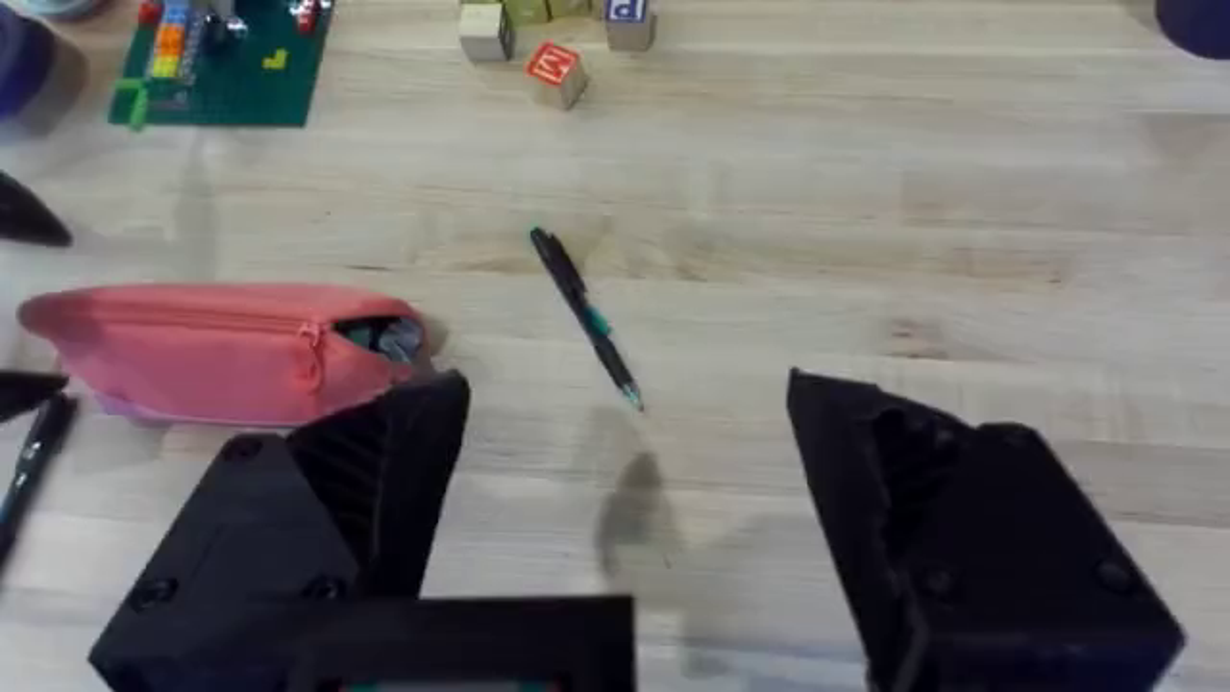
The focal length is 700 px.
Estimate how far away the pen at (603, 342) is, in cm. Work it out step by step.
Actual size ≈ 14.3 cm
Edges: (538, 229), (643, 410)
Size in the image = √((643 − 538)² + (410 − 229)²) = 209 px
Distance from the camera = focal length × actual size / size in the image = 700 × 14.3 / 209 = 47.9 cm
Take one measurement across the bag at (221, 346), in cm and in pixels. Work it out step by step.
Actual size ≈ 8.6 cm
Edges: (221, 285), (221, 421)
Size in the image = 421 − 285 = 136 px
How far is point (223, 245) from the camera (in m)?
0.509
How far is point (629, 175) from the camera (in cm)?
49.6
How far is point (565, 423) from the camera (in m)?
0.448
